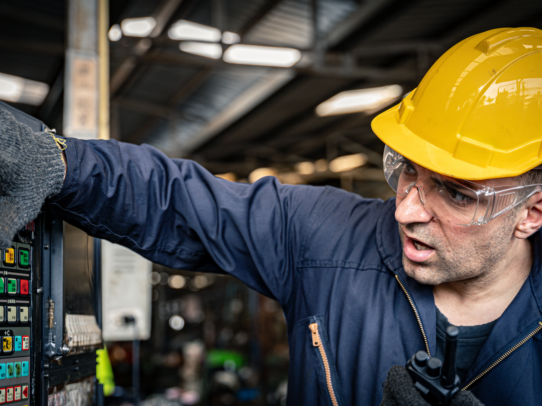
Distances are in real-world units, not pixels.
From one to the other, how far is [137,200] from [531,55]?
38.0 inches

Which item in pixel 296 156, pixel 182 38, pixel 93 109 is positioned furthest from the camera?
pixel 296 156

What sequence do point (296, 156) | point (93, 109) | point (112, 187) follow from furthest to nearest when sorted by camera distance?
point (296, 156), point (93, 109), point (112, 187)

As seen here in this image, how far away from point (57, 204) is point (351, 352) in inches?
30.4

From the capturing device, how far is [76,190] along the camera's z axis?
100cm

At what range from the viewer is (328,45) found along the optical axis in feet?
16.0

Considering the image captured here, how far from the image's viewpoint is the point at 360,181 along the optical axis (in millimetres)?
9521

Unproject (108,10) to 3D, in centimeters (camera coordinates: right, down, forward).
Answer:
(-143, -170, 436)

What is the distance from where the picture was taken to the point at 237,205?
1296 mm

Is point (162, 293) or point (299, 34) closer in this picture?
point (299, 34)

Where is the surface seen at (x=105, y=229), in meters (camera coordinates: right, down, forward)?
(-0.37, 0.06, 1.12)

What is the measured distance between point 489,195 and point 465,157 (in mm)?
102

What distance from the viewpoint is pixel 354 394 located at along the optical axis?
1.23m

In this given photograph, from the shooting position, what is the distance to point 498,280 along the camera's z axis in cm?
132

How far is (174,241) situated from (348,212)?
49cm

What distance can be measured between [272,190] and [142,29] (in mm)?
4108

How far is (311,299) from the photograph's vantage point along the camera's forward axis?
1.33 metres

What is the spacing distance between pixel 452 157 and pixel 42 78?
19.5 feet

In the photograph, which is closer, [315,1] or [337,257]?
[337,257]

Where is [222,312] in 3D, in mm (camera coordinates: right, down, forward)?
(-870, 1966, 8986)

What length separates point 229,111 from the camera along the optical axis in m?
6.59

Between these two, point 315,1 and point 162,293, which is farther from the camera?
point 162,293

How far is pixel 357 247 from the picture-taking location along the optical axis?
4.42 feet
